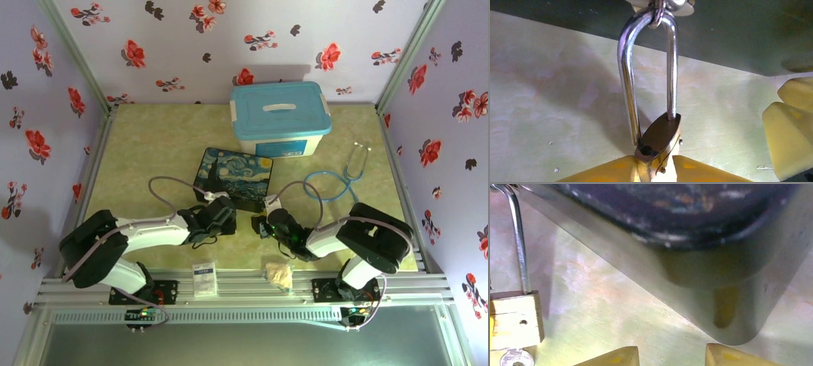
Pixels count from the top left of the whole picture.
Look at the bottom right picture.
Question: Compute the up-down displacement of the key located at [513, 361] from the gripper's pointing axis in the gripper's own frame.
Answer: Approximately 29 mm down.

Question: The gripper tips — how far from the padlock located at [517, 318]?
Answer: The fingertips are 77 mm from the padlock located at [517, 318].

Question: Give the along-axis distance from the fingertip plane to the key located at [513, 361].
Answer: 24 mm or so.

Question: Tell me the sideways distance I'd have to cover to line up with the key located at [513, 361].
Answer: I'd say 81 mm left.

